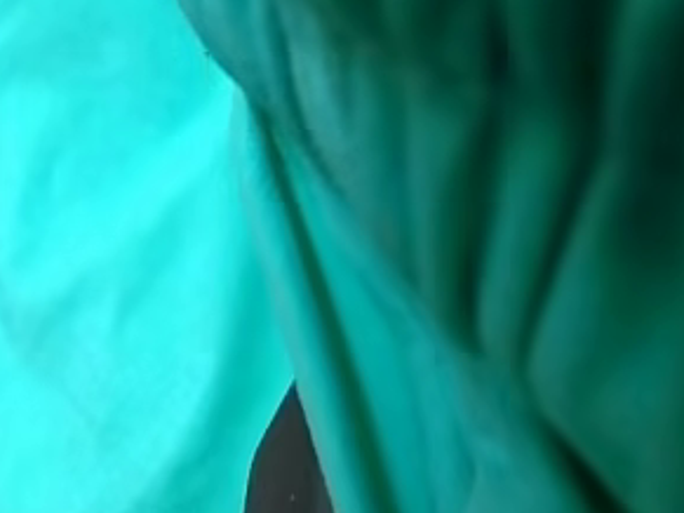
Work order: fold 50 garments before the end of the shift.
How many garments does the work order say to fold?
The work order says to fold 50 garments.
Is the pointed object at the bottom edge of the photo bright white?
No, the pointed object at the bottom edge is dark grey or black.
What's the camera's distance to the spot at pixel (640, 71)?
Roughly 6.5 centimetres
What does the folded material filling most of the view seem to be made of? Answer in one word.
Fabric
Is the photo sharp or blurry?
The photo is rather blurry, with soft detail throughout.
how far between the spot at pixel (640, 71) and the spot at (66, 448)
Roughly 9.6 centimetres
